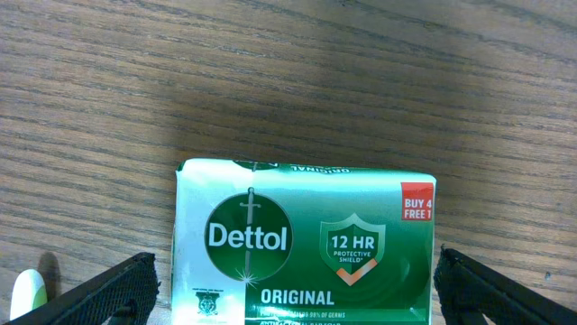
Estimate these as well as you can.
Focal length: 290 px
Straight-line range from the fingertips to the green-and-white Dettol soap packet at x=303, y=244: 0.010 meters.
